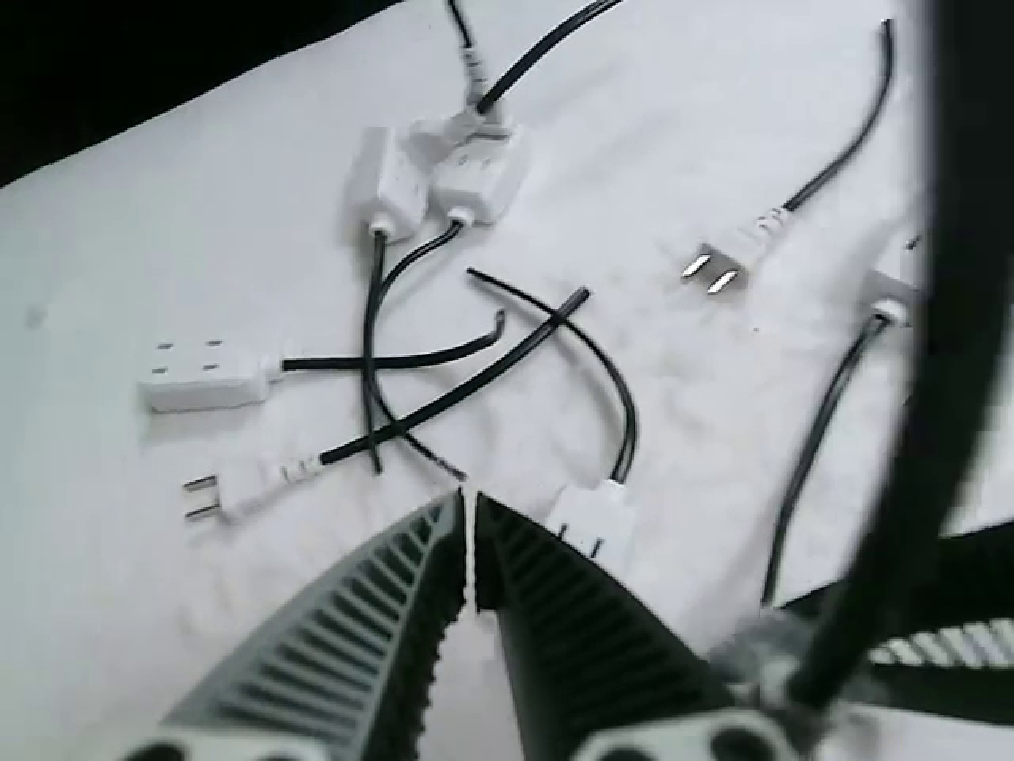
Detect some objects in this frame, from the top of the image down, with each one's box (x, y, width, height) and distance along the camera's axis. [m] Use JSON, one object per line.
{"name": "black cable", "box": [783, 19, 112, 193], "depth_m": 0.326}
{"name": "white electrical plug", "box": [459, 46, 46, 82], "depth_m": 0.312}
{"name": "white electrical plug", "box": [349, 127, 80, 114], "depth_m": 0.308}
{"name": "white electrical plug", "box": [433, 130, 98, 95], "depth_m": 0.313}
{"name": "white electrical plug", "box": [683, 208, 109, 87], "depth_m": 0.283}
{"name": "black cable", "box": [364, 220, 103, 262], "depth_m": 0.287}
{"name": "black cable", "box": [361, 231, 26, 243], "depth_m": 0.308}
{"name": "black cable", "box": [467, 268, 172, 216], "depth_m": 0.253}
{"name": "black cable", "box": [318, 287, 273, 179], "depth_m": 0.290}
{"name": "black cable", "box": [280, 311, 225, 62], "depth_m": 0.269}
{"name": "white electrical plug", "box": [138, 338, 144, 74], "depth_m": 0.289}
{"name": "white electrical plug", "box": [184, 457, 141, 65], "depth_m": 0.271}
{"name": "white electrical plug", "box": [545, 480, 92, 99], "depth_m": 0.242}

